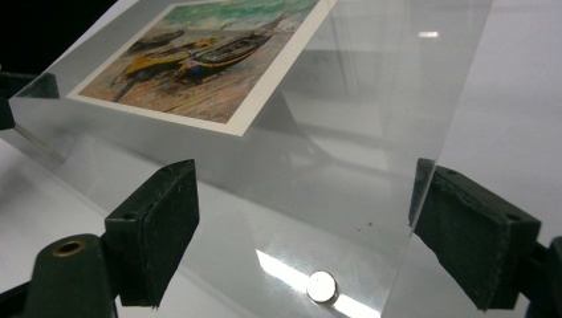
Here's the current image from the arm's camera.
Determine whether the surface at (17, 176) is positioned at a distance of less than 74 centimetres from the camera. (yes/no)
Yes.
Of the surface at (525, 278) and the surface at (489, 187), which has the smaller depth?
The surface at (525, 278).
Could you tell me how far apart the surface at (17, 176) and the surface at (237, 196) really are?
Approximately 28.1 centimetres.
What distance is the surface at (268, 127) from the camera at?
Approximately 20.8 centimetres.
